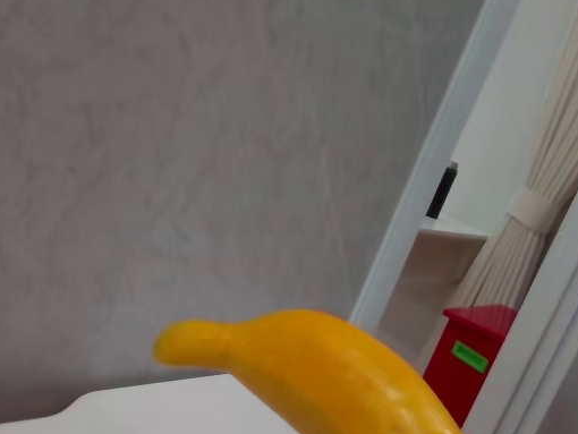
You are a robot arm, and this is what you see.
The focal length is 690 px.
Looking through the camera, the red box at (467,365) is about 151 cm away.
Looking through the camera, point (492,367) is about 144 cm away.
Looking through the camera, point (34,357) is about 52 cm away.
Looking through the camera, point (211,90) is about 52 cm away.
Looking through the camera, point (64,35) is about 43 cm away.
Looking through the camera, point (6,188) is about 45 cm away.
